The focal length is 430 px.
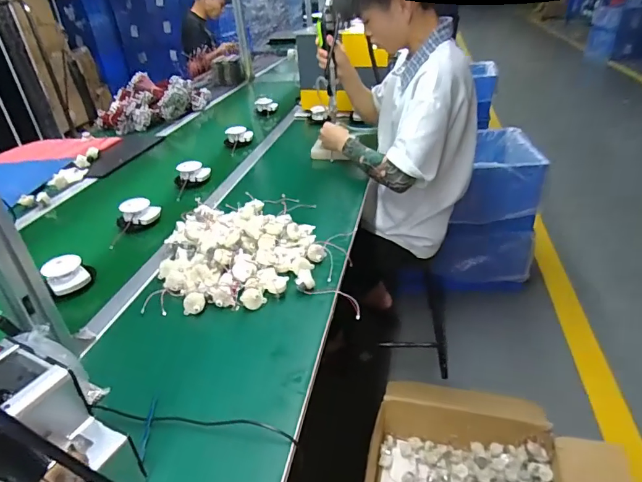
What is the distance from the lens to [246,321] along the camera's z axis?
2.272 feet

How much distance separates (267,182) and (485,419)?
104.0 centimetres

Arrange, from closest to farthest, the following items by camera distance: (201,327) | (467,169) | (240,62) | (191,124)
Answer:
1. (201,327)
2. (467,169)
3. (191,124)
4. (240,62)

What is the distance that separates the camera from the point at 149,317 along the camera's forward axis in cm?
69.8

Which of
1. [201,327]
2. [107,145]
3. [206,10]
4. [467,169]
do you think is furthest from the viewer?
[206,10]

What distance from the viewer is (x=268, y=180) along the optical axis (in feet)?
5.26

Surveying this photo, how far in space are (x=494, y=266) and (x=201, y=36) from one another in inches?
84.83

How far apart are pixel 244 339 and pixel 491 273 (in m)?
1.31

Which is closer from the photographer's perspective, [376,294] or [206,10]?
[376,294]

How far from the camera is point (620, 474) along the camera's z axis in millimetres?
976

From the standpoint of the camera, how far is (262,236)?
80.2cm

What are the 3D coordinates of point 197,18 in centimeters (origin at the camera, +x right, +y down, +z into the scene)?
(-74.4, -133.5, 258.0)

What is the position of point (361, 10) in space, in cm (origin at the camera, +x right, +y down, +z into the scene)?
(9.2, -52.4, 98.1)

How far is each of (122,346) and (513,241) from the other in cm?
143.5

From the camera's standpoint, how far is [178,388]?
582 millimetres

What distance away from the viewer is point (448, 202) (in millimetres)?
1176

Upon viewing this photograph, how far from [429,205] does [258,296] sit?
0.64 metres

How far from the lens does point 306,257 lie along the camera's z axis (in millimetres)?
793

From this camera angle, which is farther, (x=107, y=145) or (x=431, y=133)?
(x=107, y=145)

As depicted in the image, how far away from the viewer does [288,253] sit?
796 mm

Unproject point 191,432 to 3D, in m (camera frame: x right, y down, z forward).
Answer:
(-0.157, 0.231, 0.526)

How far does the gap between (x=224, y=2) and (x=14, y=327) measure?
2466mm

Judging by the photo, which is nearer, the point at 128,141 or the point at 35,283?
the point at 35,283
